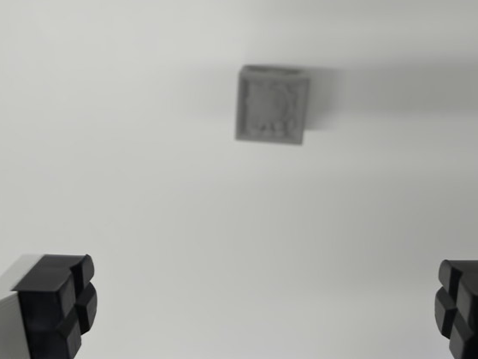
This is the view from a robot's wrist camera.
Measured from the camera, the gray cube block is 33 centimeters away.
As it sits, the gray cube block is 5 centimeters tall.
